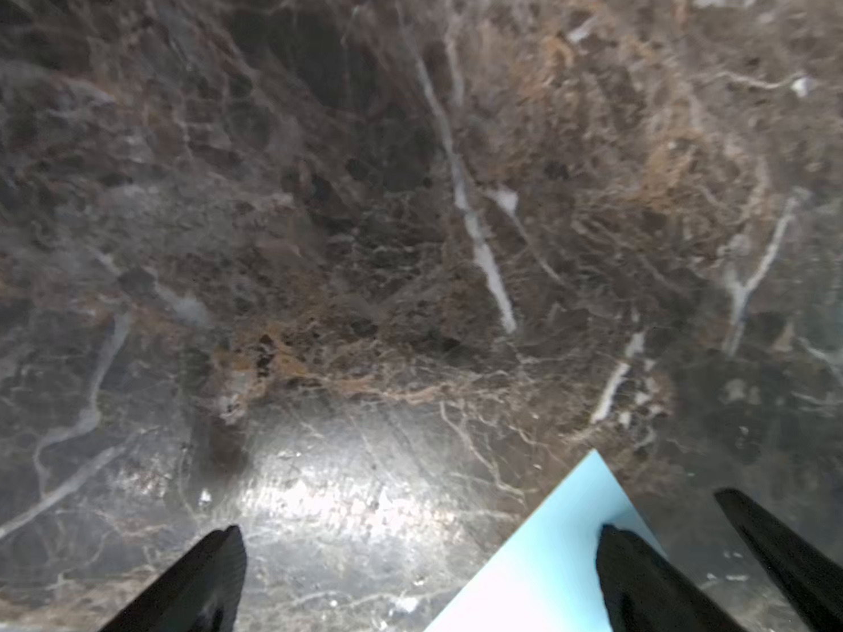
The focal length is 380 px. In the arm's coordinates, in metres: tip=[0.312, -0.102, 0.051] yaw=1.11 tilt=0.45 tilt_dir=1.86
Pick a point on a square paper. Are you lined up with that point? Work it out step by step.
Square paper: pixel (525, 590)
Going straight down, the gripper lands at: (387, 473)
Offset right in the image: about 0.057 m
Offset up in the image: about -0.059 m
Image right, in the arm's axes = (cos(yaw), sin(yaw)) = (cos(1.11), sin(1.11)) = (0.445, 0.896)
Image up, in the arm's axes = (-sin(yaw), cos(yaw)) = (-0.896, 0.445)
Move = offset right * image right + offset up * image up = 0.057 * (0.445, 0.896) + (-0.059) * (-0.896, 0.445) = (0.078, 0.025) m
Target = tip + move = (0.312, -0.102) + (0.078, 0.025) = (0.390, -0.077) m
Length of the move = sqrt(0.078^2 + 0.025^2) = 0.082 m
Lined up (within 0.02 m)? 0.082 >= 0.02, so no
